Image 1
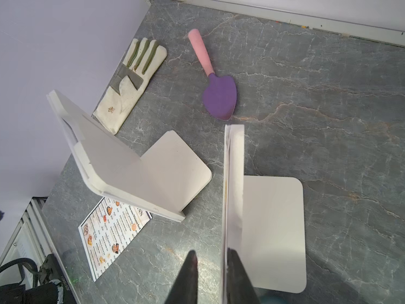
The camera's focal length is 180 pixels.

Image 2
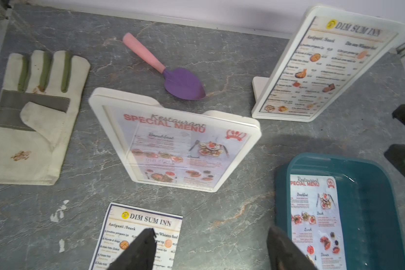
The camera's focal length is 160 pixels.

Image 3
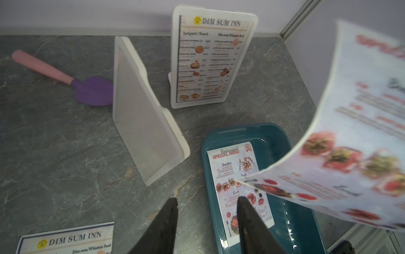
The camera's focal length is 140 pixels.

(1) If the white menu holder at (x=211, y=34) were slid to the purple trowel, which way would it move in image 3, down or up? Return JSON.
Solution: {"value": "down"}
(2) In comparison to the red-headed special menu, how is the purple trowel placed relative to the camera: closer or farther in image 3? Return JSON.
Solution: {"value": "farther"}
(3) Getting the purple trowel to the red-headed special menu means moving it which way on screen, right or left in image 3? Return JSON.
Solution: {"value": "right"}
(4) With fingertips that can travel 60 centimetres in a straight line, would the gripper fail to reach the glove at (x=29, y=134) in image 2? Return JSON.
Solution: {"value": false}
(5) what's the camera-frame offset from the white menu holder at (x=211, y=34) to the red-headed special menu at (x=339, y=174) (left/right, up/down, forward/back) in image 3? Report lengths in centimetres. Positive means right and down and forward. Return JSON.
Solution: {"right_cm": 7.6, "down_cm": 18.9, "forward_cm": -17.4}
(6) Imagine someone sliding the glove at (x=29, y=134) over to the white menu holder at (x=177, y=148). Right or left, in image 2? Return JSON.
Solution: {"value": "right"}
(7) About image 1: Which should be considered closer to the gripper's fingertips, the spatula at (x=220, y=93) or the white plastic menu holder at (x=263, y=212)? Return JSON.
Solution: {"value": "white plastic menu holder"}
